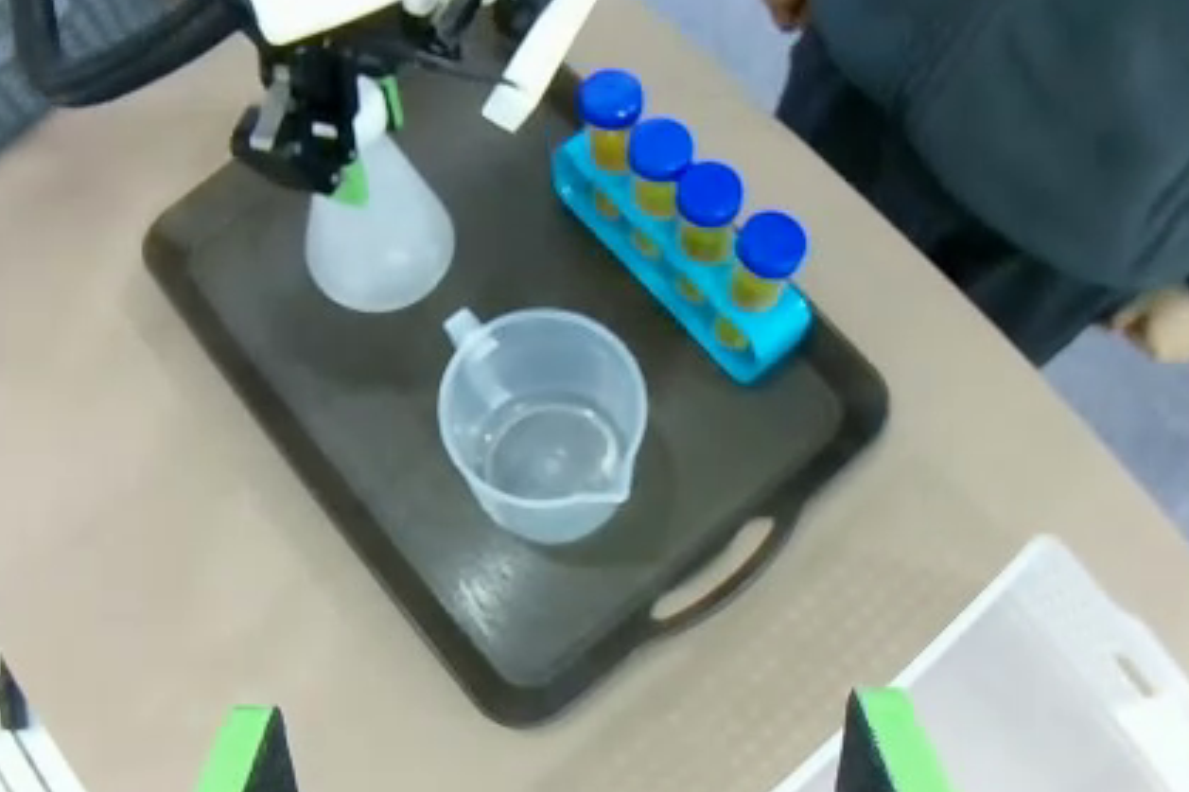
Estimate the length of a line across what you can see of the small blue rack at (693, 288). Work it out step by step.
Real size ≈ 17.6 cm
Edges: (569, 139), (786, 356)
Size in the image = √((786 - 569)² + (356 - 139)²) = 307 px
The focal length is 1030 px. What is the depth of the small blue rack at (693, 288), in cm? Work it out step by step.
Distance from the camera = focal length × real size / size in the image = 1030 × 17.6 / 307 = 59.0 cm
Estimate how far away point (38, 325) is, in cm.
62.7
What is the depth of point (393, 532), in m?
0.57
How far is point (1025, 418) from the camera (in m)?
0.58
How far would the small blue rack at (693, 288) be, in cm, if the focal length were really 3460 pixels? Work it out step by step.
Distance from the camera = focal length × real size / size in the image = 3460 × 17.6 / 307 = 198.4 cm
